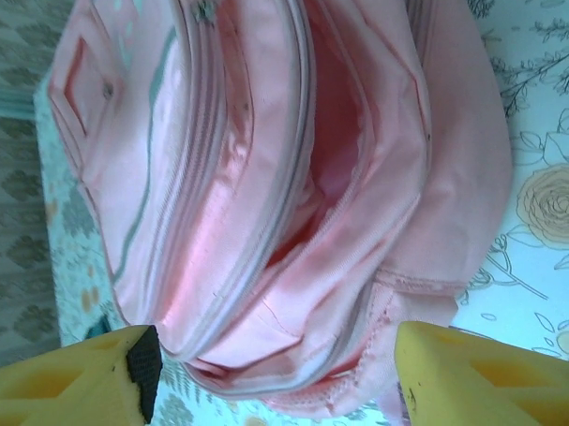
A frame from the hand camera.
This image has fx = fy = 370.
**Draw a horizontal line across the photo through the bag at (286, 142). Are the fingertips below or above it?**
below

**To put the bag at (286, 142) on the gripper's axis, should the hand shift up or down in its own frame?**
up

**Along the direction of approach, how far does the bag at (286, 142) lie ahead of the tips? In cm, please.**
6.5

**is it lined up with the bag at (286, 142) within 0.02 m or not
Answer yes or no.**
no

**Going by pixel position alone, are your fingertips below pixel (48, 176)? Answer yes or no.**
yes

